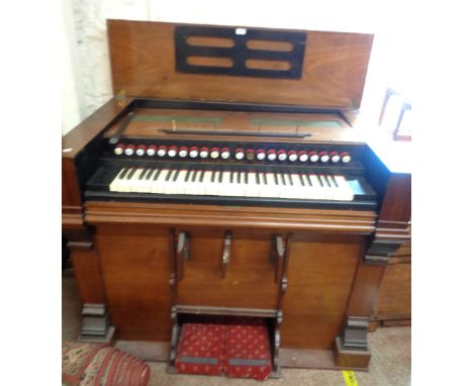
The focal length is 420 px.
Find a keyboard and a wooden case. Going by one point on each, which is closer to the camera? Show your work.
Keyboard: at (229, 185), depth ≈ 140.5 cm
Wooden case: at (263, 242), depth ≈ 155.8 cm
Depths: 140.5 < 155.8
Closer to the camera: keyboard
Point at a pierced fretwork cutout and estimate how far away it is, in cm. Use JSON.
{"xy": [240, 52], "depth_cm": 174.5}
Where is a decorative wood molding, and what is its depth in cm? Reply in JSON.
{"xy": [230, 217], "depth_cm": 139.6}
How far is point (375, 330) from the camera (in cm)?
195.1
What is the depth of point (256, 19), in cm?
181.1
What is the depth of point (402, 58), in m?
1.862
